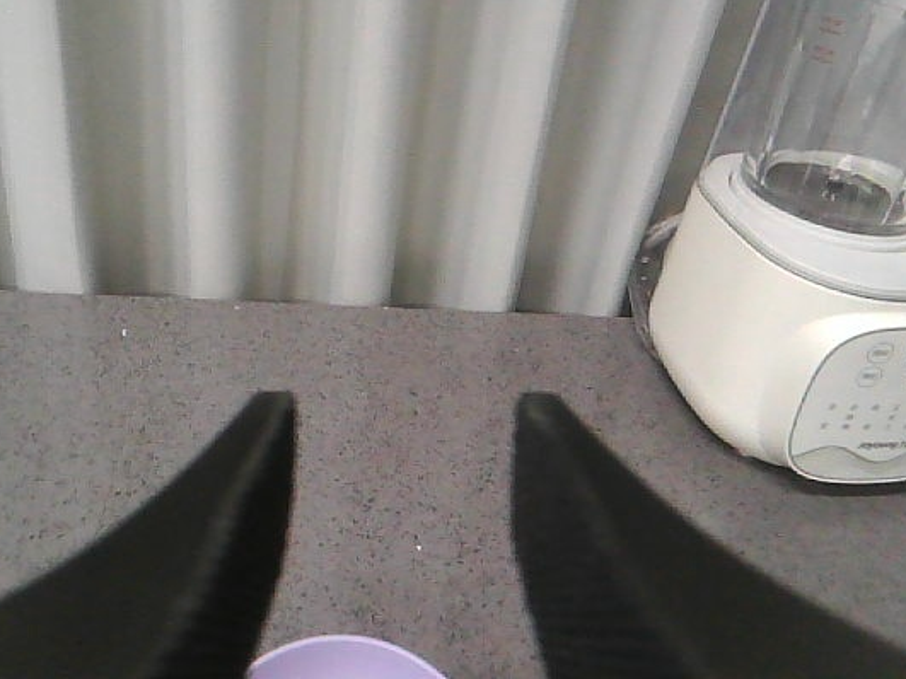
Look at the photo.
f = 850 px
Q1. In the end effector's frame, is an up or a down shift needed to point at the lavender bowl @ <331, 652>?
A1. down

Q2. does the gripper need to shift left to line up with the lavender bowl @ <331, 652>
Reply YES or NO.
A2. YES

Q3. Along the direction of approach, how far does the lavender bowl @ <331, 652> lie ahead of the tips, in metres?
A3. 0.21 metres

